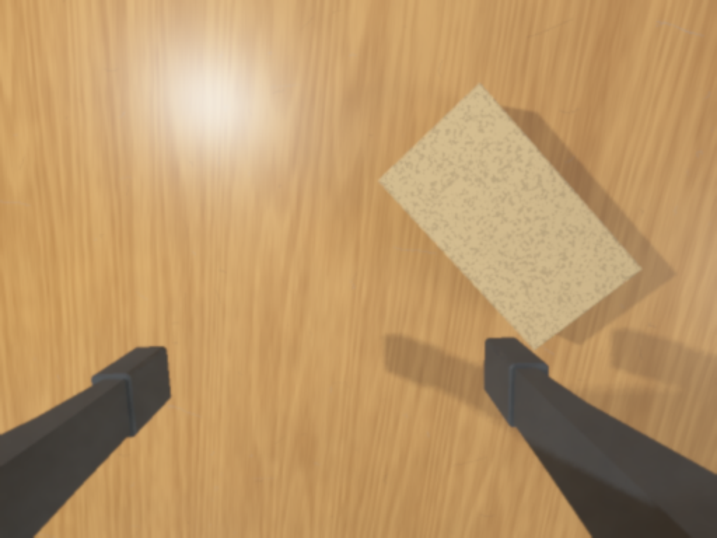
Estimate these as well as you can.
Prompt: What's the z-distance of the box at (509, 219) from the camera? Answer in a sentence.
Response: In this image, the depth of the box at (509, 219) is roughly 181 millimeters.

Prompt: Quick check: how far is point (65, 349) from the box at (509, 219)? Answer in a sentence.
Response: The vector from point (65, 349) to the box at (509, 219) has a length of 268 millimeters.

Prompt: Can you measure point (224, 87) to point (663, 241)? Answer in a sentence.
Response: The actual distance between point (224, 87) and point (663, 241) is close to 232 millimeters.

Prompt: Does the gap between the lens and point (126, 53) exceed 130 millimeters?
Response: yes

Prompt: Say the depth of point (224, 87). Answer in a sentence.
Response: From where the picture was taken, point (224, 87) is about 229 millimeters away.

